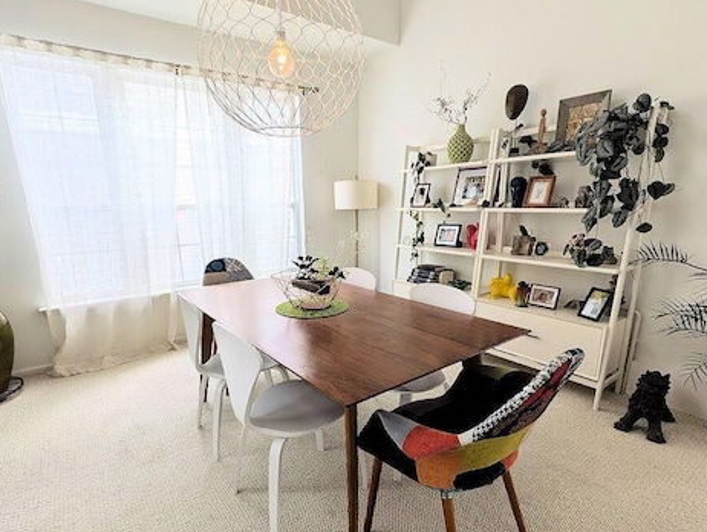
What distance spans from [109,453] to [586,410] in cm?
275

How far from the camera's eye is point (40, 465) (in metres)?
1.83

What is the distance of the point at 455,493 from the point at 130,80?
135 inches

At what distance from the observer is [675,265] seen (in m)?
2.36

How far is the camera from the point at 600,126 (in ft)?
7.13

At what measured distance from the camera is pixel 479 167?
3169 mm

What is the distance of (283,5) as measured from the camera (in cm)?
304

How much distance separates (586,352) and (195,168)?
10.5ft

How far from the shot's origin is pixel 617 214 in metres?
2.19

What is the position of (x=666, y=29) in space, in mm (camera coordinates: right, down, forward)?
(1731, -1298, 2305)

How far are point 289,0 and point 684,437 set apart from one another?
3.84m

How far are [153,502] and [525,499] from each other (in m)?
1.63

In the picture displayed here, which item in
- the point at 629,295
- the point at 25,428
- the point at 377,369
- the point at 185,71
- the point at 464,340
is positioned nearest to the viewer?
the point at 377,369

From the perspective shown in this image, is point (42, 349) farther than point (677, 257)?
Yes

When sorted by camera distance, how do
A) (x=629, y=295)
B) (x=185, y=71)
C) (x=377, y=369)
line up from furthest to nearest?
1. (x=185, y=71)
2. (x=629, y=295)
3. (x=377, y=369)

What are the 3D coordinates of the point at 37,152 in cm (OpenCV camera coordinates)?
(-216, -77, 266)

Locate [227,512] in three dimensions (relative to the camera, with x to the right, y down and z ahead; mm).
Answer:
(-535, 1046, 1554)

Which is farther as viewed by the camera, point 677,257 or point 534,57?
point 534,57

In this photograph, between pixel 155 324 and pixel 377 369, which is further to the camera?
pixel 155 324

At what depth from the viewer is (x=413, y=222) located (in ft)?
12.5

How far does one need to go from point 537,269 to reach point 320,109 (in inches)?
98.8

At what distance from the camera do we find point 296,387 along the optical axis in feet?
5.45

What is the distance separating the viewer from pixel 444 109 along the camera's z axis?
3.39 meters
